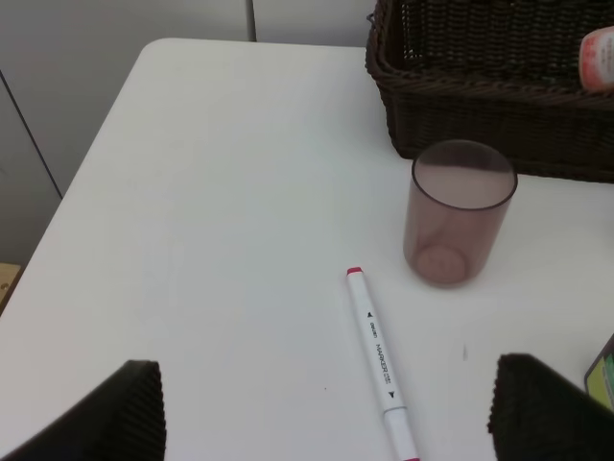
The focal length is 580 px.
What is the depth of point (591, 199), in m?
0.46
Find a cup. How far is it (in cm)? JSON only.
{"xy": [460, 214], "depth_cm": 34.3}
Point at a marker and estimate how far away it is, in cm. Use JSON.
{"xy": [383, 360], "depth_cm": 35.8}
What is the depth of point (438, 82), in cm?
41.5
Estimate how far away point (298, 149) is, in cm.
50.2
